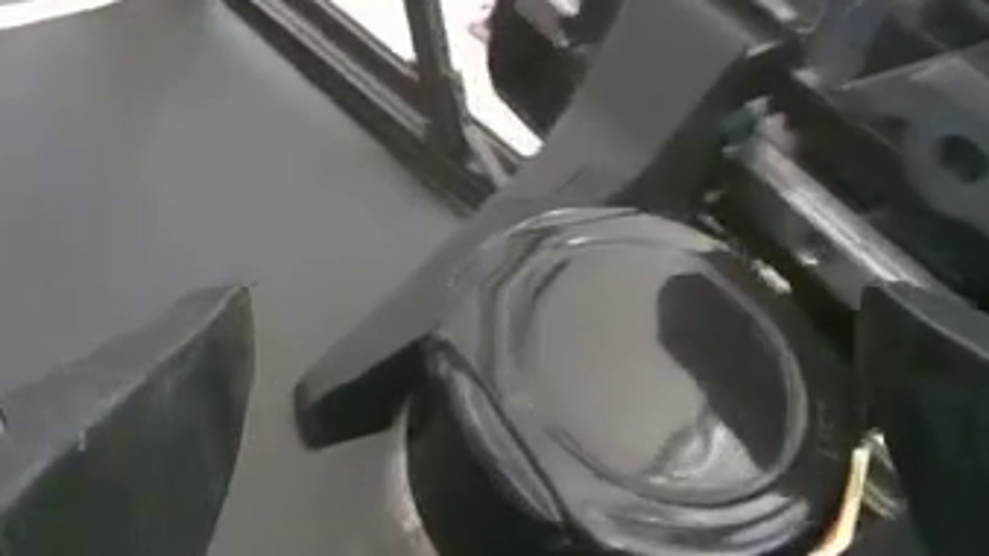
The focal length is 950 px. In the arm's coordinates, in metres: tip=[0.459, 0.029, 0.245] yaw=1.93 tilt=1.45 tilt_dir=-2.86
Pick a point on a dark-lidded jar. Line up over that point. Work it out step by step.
Dark-lidded jar: pixel (627, 434)
Spot straight below the gripper: (560, 321)
Gap right in the image ≈ 0.003 m
Gap up in the image ≈ -0.021 m
Image right, in the arm's axes = (cos(yaw), sin(yaw)) = (cos(1.93), sin(1.93)) = (-0.352, 0.936)
Image up, in the arm's axes = (-sin(yaw), cos(yaw)) = (-0.936, -0.352)
Move = gap right * image right + gap up * image up = 0.003 * (-0.352, 0.936) + (-0.021) * (-0.936, -0.352) = (0.019, 0.010) m
Target = tip + move = (0.459, 0.029) + (0.019, 0.010) = (0.478, 0.039) m
Length of the move = sqrt(0.019^2 + 0.010^2) = 0.021 m
Already lined up (within 0.02 m)? 0.021 >= 0.02, so no
